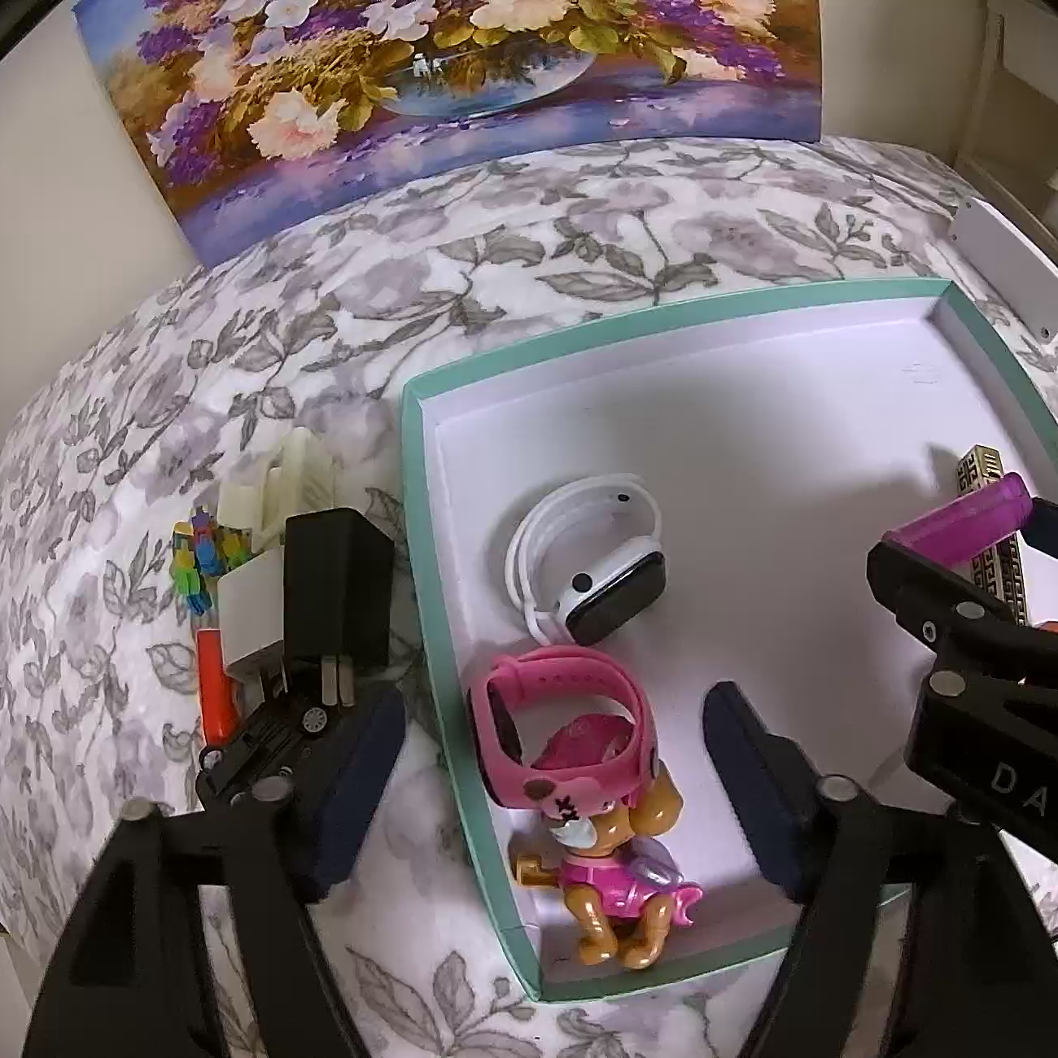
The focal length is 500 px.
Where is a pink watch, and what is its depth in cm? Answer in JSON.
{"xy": [582, 791], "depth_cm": 11.2}
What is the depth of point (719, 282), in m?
0.222
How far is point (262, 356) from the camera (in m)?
0.248
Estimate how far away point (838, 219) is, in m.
0.229
